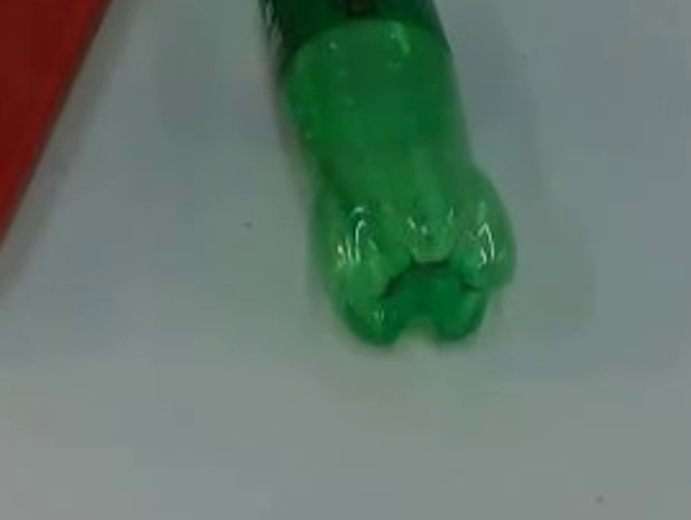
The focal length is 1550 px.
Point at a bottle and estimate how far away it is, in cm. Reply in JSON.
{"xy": [410, 226], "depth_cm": 46.5}
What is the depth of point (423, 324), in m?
0.50
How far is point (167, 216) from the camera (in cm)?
53.4
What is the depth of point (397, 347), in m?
0.49
